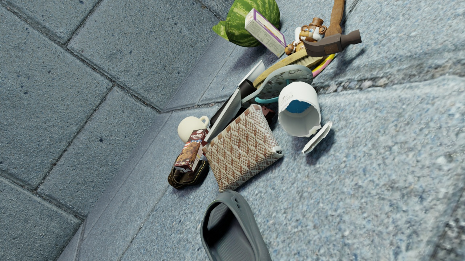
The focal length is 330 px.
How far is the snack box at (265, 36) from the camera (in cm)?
106.1
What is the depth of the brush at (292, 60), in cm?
78.1
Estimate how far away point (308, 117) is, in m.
0.556
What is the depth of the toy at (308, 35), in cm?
82.9
